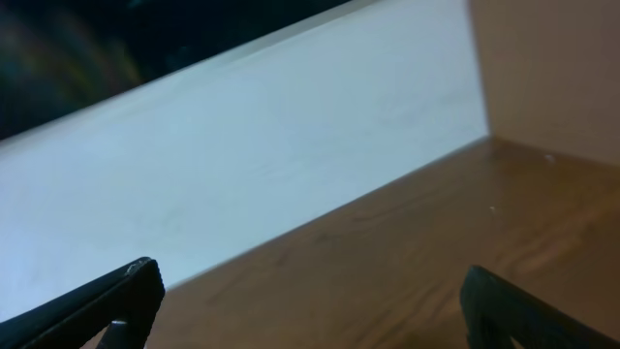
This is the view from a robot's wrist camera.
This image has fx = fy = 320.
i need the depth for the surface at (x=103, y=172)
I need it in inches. Close to 21.6 inches.
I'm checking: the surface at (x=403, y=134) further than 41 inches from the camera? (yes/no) no
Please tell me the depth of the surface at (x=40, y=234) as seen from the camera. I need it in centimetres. It's 55.4 centimetres away.
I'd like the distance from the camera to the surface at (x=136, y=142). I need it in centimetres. I'd say 54.5 centimetres.
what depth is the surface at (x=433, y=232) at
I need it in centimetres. About 51.6 centimetres from the camera.
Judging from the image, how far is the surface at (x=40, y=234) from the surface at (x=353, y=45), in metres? About 0.657 metres.
